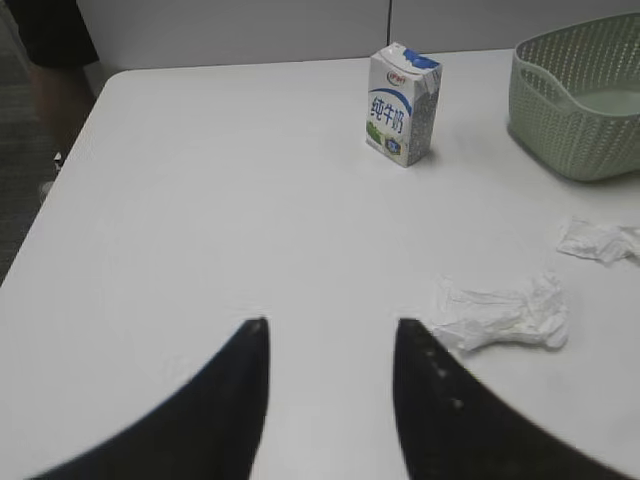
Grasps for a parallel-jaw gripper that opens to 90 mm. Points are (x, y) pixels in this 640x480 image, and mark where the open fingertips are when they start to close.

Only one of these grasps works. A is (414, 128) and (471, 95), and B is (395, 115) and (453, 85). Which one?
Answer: B

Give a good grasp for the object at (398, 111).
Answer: [[361, 80], [445, 96]]

